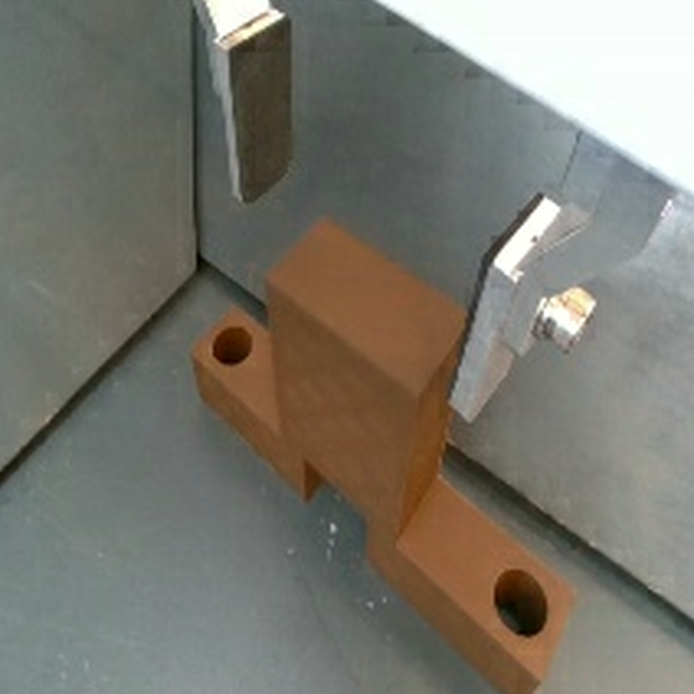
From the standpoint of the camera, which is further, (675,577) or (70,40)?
(70,40)

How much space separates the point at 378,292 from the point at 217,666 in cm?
12.9

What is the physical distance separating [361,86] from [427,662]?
206 millimetres

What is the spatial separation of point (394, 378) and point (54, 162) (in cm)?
21.0

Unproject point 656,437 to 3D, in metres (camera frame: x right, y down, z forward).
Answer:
(0.126, 0.028, 0.213)

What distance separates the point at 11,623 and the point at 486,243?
0.790 feet

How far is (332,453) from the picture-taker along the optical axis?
192mm

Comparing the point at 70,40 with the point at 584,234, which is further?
the point at 70,40

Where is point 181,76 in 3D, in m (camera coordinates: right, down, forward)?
(-0.099, -0.121, 0.304)

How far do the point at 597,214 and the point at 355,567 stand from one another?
0.524 feet

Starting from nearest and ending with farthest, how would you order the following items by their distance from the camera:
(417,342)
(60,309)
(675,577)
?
(417,342) → (675,577) → (60,309)

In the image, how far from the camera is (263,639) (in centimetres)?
20.3

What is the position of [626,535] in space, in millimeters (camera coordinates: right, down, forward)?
(116, 59, 215)

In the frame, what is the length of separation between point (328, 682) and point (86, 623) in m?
0.102

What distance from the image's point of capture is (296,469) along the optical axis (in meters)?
0.223

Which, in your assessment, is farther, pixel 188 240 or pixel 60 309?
pixel 188 240

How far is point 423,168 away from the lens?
254mm

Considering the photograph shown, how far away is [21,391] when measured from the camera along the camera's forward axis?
0.781 feet

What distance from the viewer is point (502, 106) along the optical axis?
0.784 ft

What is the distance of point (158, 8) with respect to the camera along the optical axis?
297 mm

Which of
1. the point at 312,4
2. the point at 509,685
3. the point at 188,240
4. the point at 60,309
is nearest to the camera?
the point at 509,685

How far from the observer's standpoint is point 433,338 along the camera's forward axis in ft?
0.500

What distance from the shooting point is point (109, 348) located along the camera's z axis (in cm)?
26.7
